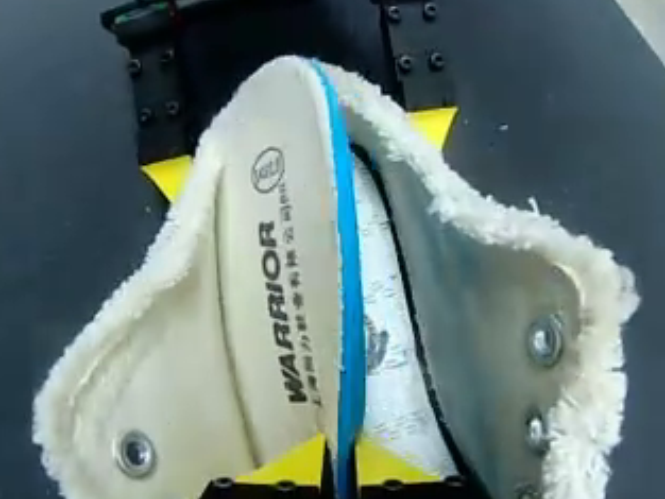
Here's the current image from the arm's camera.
The depth of point <124, 132> is 191 mm.
Relative to the camera, point <408, 487> sits at a depth of 85 mm.
Ranking point <606, 187> and point <222, 243> by depth, the farther comes out as point <606, 187>.
Point <387, 232> is at a depth of 156 mm.
Seen from the camera, point <3, 164> lies at a depth of 186 mm.
